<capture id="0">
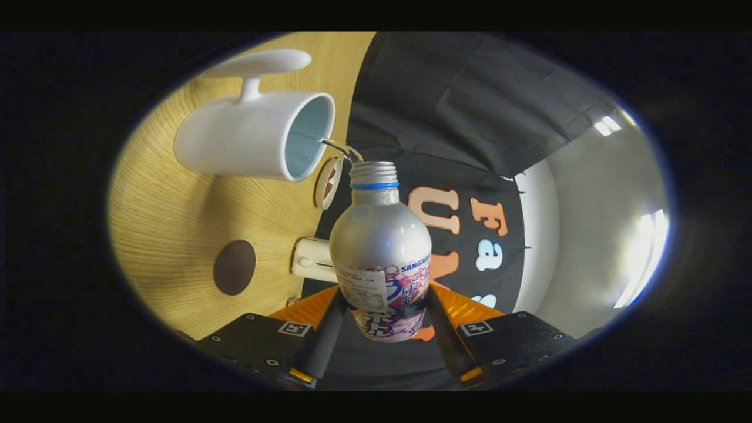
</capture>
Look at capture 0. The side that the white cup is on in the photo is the left.
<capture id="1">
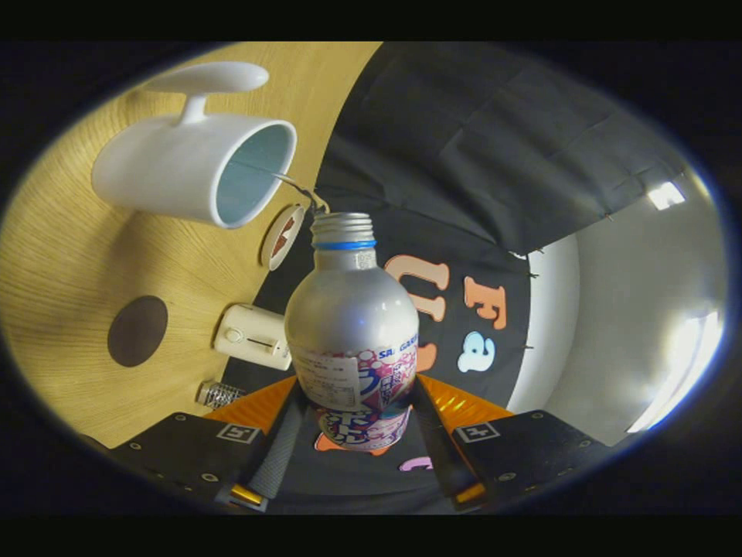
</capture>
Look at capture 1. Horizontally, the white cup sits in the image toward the left.
